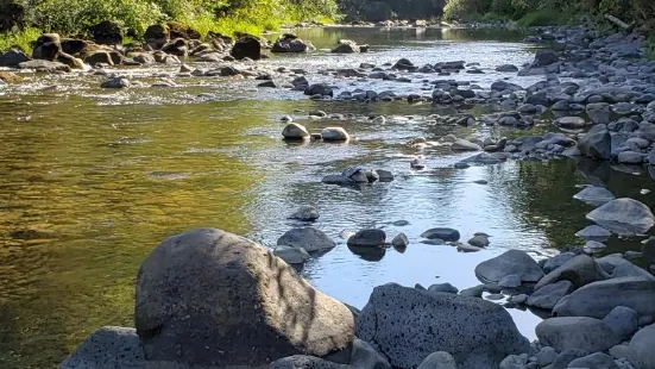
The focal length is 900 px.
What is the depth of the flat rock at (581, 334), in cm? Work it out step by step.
Endpoints: (535, 334), (615, 334)
True size: about 35.6 cm
Apparent size = 615 - 535 = 80 px
Depth = focal length * true size / apparent size = 900 * 35.6 / 80 = 400.5 cm
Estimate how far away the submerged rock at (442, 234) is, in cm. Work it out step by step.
Endpoints: (421, 234), (460, 236)
True size: about 26.6 cm
Apparent size = sqrt((460 - 421)^2 + (236 - 234)^2) = 39 px
Depth = focal length * true size / apparent size = 900 * 26.6 / 39 = 613.8 cm
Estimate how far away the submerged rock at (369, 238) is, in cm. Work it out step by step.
Endpoints: (349, 237), (386, 237)
True size: about 24.8 cm
Apparent size = 386 - 349 = 37 px
Depth = focal length * true size / apparent size = 900 * 24.8 / 37 = 603.2 cm
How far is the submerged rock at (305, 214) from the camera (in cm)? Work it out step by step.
Endpoints: (288, 216), (319, 216)
True size: about 22.9 cm
Apparent size = 319 - 288 = 31 px
Depth = focal length * true size / apparent size = 900 * 22.9 / 31 = 664.8 cm
